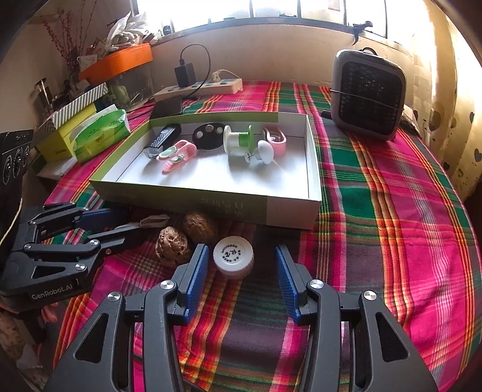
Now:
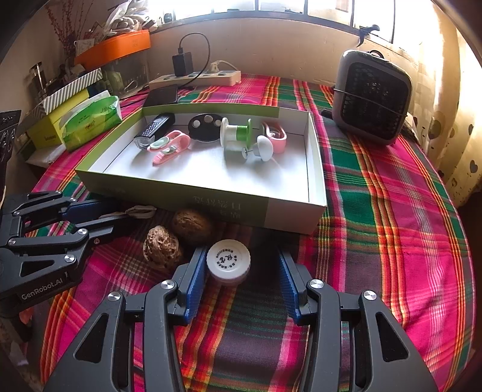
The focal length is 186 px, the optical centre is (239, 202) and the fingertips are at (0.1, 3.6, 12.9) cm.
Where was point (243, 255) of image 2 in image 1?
[246, 249]
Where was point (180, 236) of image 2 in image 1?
[189, 235]
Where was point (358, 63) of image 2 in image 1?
[351, 62]
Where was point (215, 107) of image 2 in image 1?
[218, 116]
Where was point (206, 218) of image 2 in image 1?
[211, 218]
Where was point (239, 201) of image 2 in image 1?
[241, 201]
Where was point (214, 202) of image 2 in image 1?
[219, 202]
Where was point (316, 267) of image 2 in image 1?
[317, 260]
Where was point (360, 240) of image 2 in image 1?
[360, 233]
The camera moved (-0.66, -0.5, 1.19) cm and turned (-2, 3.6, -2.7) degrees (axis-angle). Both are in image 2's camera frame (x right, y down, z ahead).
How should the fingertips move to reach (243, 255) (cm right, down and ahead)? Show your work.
Same point in image 1: (246, 249)
Lens distortion: small
Without the rotation = (246, 249) rotated by (2, -3.6, 2.7) degrees = (232, 242)
Shift in y = 242 − 255 = -13 px
Pixels from centre = 242 − 202 = 40 px
Depth = (focal length × move down − pixels from centre × move ahead) ÷ shift = (186 × (-0.5) − 40 × 1.19) ÷ (-13) = (-93 − 47.6) ÷ (-13) = -140.6 ÷ (-13) = 10.8 cm
Right of the camera = (x − centre x) × depth ÷ focal length = (243 − 239) × 10.8 ÷ 186 = 0.2 cm
Down from the camera = (y − centre y) × depth ÷ focal length = (255 − 202) × 10.8 ÷ 186 = 3.1 cm
Offset = (right, down, depth) − fingertips = (0.2, 3.1, 10.8) − (0.1, 3.6, 12.9) = (0.1, -0.5, -2.1) cm
Between the fingers? maybe
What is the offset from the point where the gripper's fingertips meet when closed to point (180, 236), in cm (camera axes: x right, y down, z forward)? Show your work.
Same point in image 1: (189, 235)
Lens distortion: small
Without the rotation = (189, 235) rotated by (2, -3.6, 2.7) degrees = (175, 226)
Shift in y = 226 − 236 = -10 px
Pixels from centre = 226 − 202 = 24 px
Depth = (focal length × move down − pixels from centre × move ahead) ÷ shift = (186 × (-0.5) − 24 × 1.19) ÷ (-10) = (-93 − 28.56) ÷ (-10) = -121.56 ÷ (-10) = 12.2 cm
Right of the camera ≈ -4.1 cm
Down from the camera ≈ 2.3 cm
Offset = (right, down, depth) − fingertips = (-4.1, 2.3, 12.2) − (0.1, 3.6, 12.9) = (-4.2, -1.3, -0.7) cm
Between the fingers? maybe
